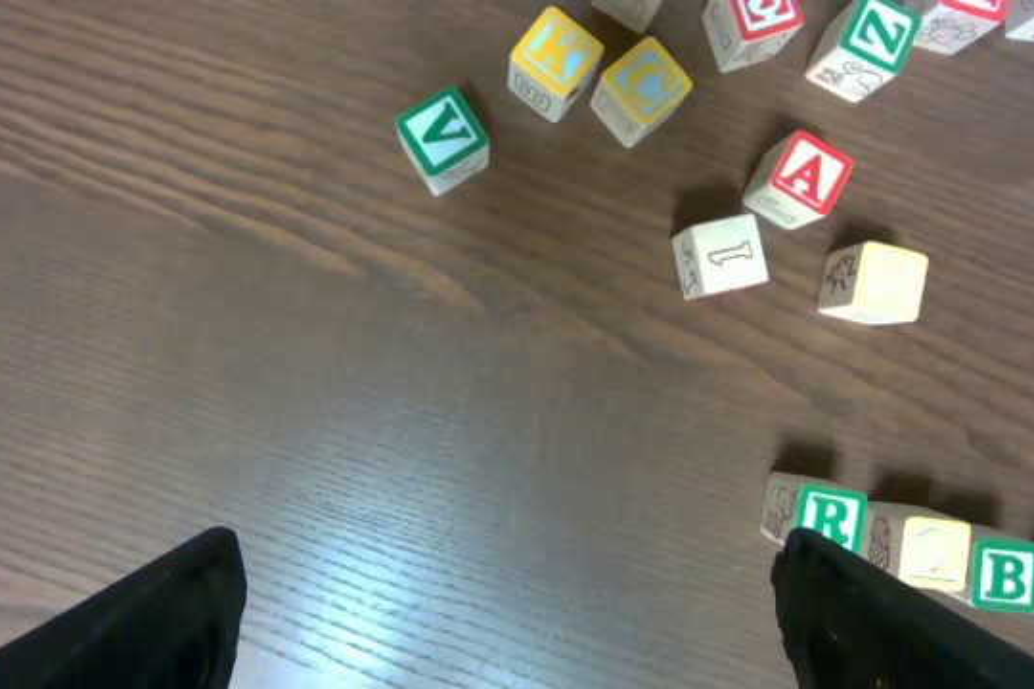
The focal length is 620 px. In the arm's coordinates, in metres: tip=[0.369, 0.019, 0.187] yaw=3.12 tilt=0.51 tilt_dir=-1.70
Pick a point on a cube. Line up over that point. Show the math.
Cube: at (642, 88)
Going straight down, the gripper lands at: (476, 439)
Offset right in the picture ≈ 0.068 m
Offset up in the picture ≈ 0.153 m
Picture right, in the arm's axes = (cos(yaw), sin(yaw)) = (cos(3.12), sin(3.12)) = (-1.000, 0.022)
Picture up, in the arm's axes = (-sin(yaw), cos(yaw)) = (-0.022, -1.000)
Move = offset right × picture right + offset up × picture up = 0.068 × (-1.000, 0.022) + 0.153 × (-0.022, -1.000) = (-0.071, -0.152) m
Target = tip + move = (0.369, 0.019) + (-0.071, -0.152) = (0.298, -0.133) m
Length of the move = √((-0.071)² + (-0.152)²) = 0.168 m
Lined up before the move (within 0.02 m)? 0.168 ≥ 0.02, so no
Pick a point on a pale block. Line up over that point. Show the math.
Pale block: at (719, 249)
Going straight down, the gripper lands at: (476, 439)
Offset right in the picture ≈ 0.101 m
Offset up in the picture ≈ 0.084 m
Picture right, in the arm's axes = (cos(yaw), sin(yaw)) = (cos(3.12), sin(3.12)) = (-1.000, 0.022)
Picture up, in the arm's axes = (-sin(yaw), cos(yaw)) = (-0.022, -1.000)
Move = offset right × picture right + offset up × picture up = 0.101 × (-1.000, 0.022) + 0.084 × (-0.022, -1.000) = (-0.103, -0.082) m
Target = tip + move = (0.369, 0.019) + (-0.103, -0.082) = (0.266, -0.063) m
Length of the move = √((-0.103)² + (-0.082)²) = 0.132 m
Lined up before the move (within 0.02 m)? 0.132 ≥ 0.02, so no
